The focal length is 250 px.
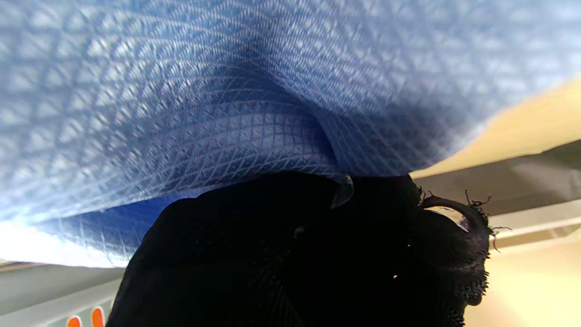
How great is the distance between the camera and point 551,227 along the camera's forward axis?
38.6 cm

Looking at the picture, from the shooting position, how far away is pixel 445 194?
41.5cm

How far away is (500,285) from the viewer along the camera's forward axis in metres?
0.376

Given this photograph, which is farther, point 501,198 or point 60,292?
point 501,198

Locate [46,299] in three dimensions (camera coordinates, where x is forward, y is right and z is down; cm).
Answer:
(15.1, -14.6, 8.1)

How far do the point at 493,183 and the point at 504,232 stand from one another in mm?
80

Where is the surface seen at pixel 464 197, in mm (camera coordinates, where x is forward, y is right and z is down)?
(412, 304, 49)

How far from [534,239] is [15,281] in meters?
0.609

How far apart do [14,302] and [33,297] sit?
0.011 meters

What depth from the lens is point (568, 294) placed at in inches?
14.21

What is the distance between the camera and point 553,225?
38.6 cm

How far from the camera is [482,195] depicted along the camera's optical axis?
1.349 ft

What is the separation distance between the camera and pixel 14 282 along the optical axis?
0.143 metres

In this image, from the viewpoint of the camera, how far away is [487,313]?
36.8 cm

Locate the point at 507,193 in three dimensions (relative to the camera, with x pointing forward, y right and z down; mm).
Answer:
(411, 377, 42)

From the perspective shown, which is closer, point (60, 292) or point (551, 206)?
point (60, 292)

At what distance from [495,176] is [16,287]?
591mm

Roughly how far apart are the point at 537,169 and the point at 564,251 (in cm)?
13.4

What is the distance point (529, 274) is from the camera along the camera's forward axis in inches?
14.76

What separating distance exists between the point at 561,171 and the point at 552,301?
210 millimetres
